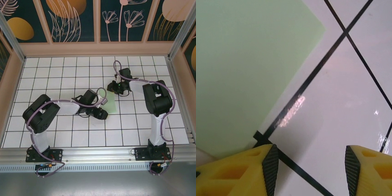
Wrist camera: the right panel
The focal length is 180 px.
(1) The paper at 232,64, left of the hand or right of it? Use a full sentence.
Solution: The lateral correction needed for the paper at 232,64 is to the left.
(2) Looking through the gripper camera, what's the vertical distance between the gripper's aim line and the paper at 232,64? Roughly is fine. Use a full sentence.
Solution: Looking through the wrist camera, the vertical separation between the gripper's forward line and the paper at 232,64 is 4 cm up.
